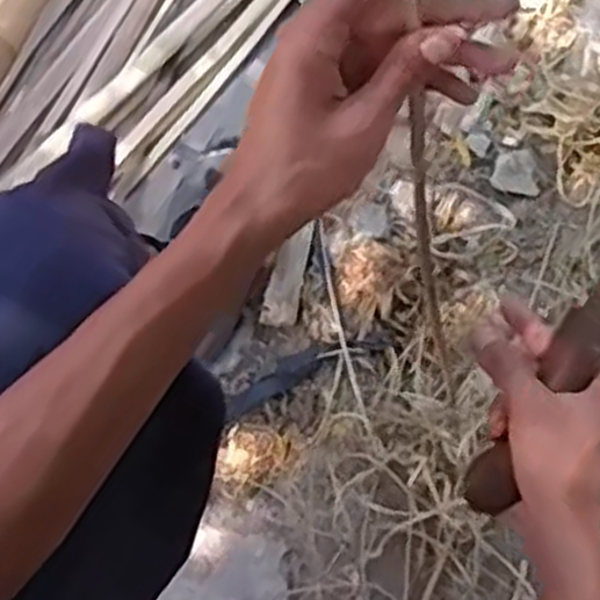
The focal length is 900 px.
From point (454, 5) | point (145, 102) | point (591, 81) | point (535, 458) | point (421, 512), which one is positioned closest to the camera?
point (454, 5)

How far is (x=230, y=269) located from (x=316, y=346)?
0.569 metres

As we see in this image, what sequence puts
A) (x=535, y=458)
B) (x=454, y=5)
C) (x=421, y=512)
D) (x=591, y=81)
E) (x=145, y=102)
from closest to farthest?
(x=454, y=5) → (x=535, y=458) → (x=421, y=512) → (x=591, y=81) → (x=145, y=102)

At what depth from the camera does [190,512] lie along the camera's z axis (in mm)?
597

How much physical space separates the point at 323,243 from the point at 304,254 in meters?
0.026

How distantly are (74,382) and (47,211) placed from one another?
0.406ft

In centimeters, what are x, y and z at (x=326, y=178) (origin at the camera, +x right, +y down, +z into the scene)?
(1.3, -5.7, 42.4)

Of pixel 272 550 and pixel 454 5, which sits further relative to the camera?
pixel 272 550

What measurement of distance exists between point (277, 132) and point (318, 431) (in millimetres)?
617

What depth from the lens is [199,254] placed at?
43.0cm

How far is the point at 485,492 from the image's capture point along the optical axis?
22.34 inches

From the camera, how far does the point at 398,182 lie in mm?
1046

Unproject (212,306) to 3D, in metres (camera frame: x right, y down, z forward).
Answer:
(-0.042, 0.003, 0.447)

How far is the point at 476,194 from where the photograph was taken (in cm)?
104.6

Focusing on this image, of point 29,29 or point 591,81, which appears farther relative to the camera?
point 29,29

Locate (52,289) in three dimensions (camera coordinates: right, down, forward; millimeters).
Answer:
(-140, -6, 524)

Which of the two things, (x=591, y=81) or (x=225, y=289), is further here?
(x=591, y=81)

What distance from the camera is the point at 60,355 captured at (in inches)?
17.57

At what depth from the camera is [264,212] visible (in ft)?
1.395

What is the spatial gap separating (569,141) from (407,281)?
0.860 feet

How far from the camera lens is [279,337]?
102.7 centimetres

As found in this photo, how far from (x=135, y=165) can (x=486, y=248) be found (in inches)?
17.74

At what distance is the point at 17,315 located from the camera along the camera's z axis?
50.7 centimetres
